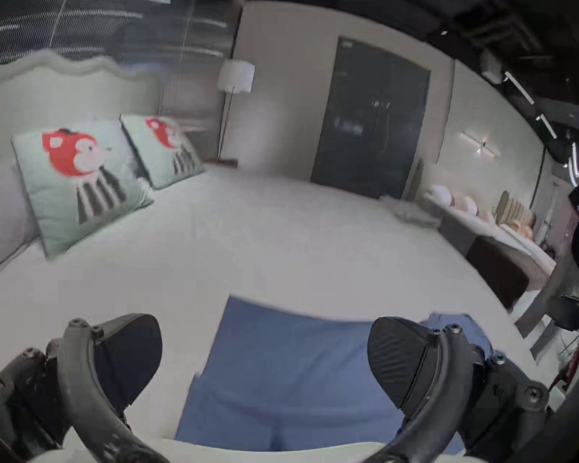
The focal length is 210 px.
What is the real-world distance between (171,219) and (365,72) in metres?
2.99

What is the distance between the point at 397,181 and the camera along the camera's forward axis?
281.0cm

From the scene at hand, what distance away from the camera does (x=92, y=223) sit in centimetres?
38.0

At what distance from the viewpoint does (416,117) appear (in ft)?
7.70

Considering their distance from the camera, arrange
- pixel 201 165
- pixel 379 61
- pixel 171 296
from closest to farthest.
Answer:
pixel 171 296, pixel 201 165, pixel 379 61

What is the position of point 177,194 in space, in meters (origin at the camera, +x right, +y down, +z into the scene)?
(-0.452, -0.148, 0.741)

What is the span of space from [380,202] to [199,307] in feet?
4.19

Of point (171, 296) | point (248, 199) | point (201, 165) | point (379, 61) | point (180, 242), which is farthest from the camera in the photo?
point (379, 61)

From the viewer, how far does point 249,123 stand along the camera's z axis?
99.67 inches

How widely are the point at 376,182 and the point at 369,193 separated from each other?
19.4 cm

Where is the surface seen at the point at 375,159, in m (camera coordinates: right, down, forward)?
(1.243, -1.011, 2.692)

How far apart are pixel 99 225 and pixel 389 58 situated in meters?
3.48

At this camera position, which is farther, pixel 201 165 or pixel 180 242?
pixel 201 165

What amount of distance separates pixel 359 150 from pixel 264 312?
2.81m

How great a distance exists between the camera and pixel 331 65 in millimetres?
2132

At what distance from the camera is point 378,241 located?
2.455 feet

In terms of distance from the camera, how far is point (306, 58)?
2.10m

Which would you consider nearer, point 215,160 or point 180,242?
point 180,242

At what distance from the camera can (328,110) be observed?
2.43m

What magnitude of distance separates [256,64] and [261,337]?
3059 millimetres

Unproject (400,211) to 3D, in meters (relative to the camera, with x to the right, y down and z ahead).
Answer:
(0.637, -0.106, 1.073)

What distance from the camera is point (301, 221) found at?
75.3 centimetres

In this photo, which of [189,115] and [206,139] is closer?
[189,115]
